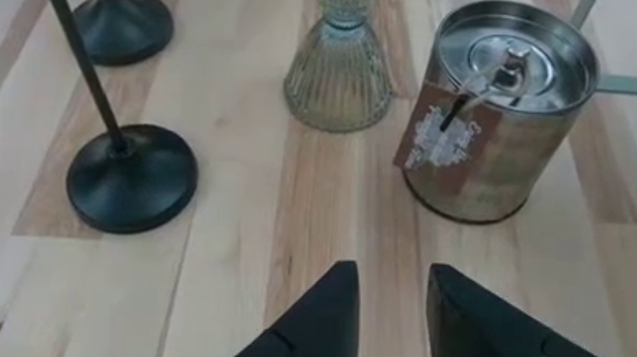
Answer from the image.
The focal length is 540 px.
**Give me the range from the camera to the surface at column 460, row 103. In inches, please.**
9

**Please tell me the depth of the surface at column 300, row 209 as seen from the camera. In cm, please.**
29

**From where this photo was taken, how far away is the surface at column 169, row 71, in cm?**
35

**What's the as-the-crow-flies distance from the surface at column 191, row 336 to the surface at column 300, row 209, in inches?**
3

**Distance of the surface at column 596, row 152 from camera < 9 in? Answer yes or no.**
no

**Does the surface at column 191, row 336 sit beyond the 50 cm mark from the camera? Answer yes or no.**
no

